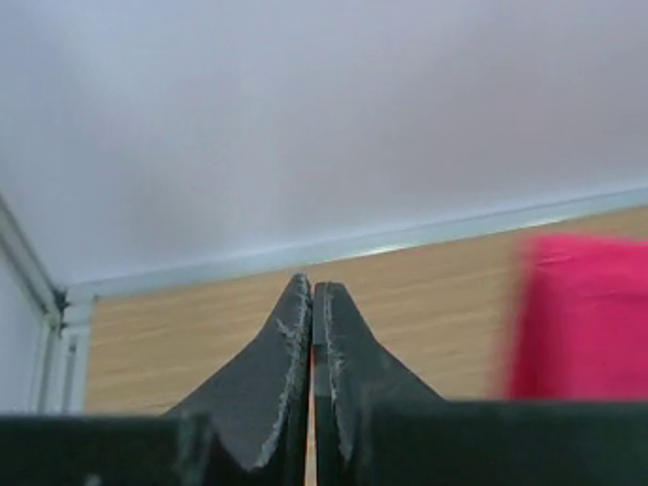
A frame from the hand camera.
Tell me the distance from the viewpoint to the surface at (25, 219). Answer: 79.9 centimeters
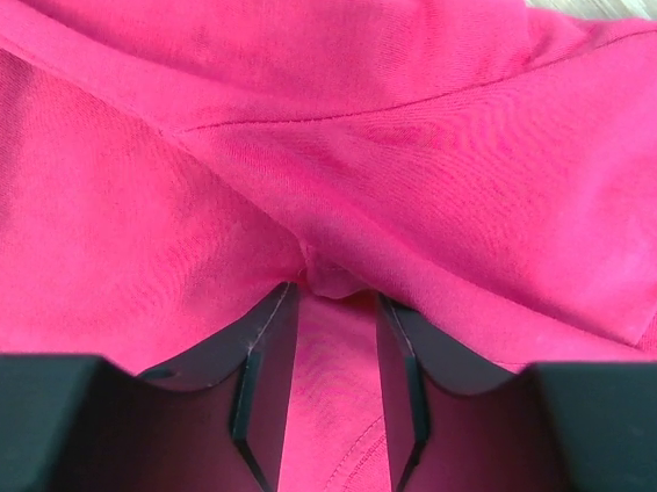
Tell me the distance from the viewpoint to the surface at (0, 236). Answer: 13.3 centimeters
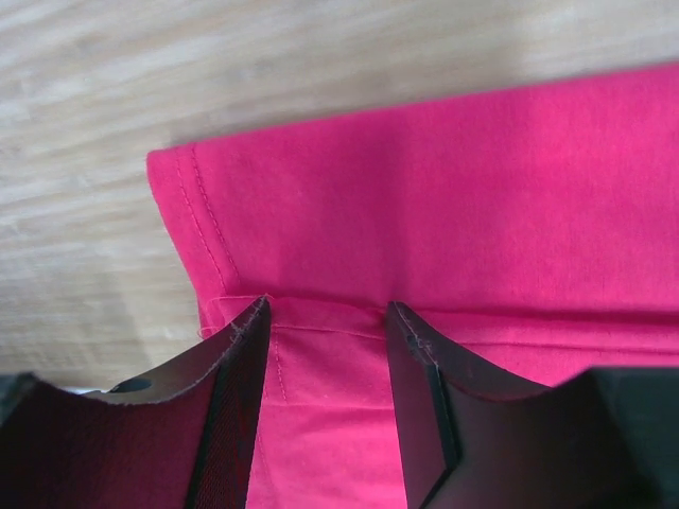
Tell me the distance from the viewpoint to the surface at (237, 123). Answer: 14.5 centimeters
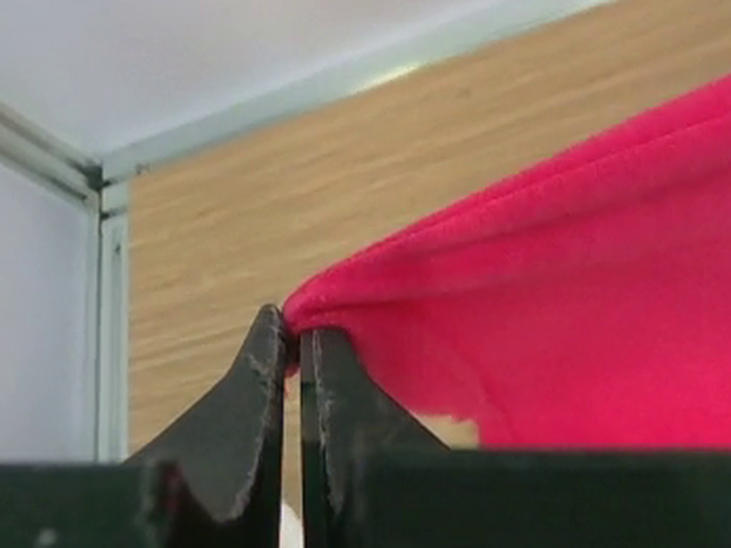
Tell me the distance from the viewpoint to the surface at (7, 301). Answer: 58.6 centimeters
